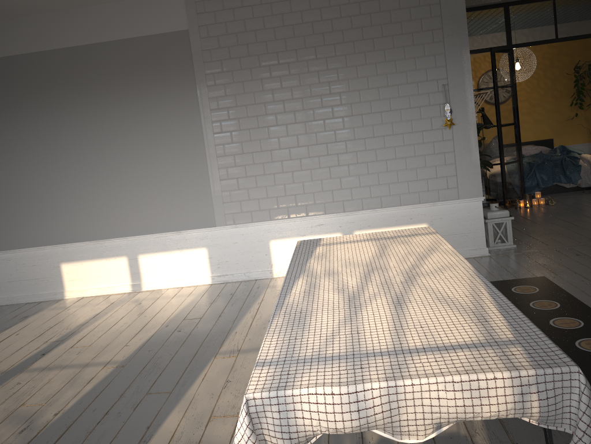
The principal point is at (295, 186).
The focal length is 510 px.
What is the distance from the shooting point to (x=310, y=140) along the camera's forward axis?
16.9 ft

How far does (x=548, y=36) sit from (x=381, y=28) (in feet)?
12.8

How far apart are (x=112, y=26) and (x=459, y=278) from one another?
456 cm

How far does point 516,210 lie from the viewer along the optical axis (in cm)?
727

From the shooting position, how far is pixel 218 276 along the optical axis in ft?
17.7

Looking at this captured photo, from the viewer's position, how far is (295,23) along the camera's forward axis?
16.6 feet

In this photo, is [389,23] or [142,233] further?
[142,233]

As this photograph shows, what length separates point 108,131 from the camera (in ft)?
17.5

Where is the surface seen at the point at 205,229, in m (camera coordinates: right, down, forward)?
(-0.94, 0.44, 5.33)

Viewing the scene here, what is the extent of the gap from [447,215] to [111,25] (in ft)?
12.9

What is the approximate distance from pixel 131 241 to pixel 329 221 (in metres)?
2.12

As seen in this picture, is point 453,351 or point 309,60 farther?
point 309,60

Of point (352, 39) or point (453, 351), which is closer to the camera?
point (453, 351)

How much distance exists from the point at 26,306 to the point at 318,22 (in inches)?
167

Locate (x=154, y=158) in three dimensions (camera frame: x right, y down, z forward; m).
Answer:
(-1.47, -0.30, 5.33)

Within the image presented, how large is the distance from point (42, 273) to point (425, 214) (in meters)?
4.14

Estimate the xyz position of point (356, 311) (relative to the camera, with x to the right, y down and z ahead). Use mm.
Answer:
(210, 428, 1762)

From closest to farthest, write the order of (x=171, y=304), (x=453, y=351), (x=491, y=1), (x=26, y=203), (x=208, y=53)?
(x=453, y=351)
(x=171, y=304)
(x=208, y=53)
(x=26, y=203)
(x=491, y=1)

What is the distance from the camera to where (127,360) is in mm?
3612

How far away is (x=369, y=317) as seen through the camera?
1.69 meters

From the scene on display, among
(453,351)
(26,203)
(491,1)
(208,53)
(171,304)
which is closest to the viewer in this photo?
(453,351)

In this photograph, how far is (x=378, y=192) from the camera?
5150 mm

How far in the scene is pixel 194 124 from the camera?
526cm
